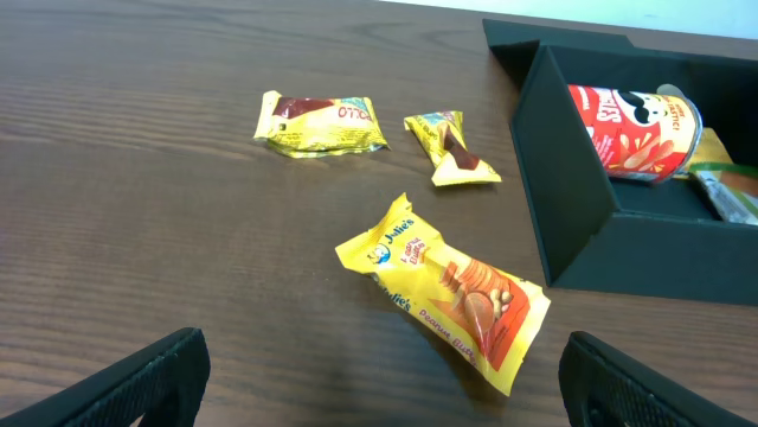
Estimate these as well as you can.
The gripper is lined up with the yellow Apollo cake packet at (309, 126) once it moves 56 mm left and 2 mm up.
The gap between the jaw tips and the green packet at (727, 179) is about 343 mm.
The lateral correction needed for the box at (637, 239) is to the right.
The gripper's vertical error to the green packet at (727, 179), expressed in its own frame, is 34 mm down.
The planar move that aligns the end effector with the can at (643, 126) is 186 mm right and 9 mm up.
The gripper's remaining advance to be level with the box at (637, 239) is 109 mm.
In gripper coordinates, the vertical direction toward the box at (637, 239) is down.
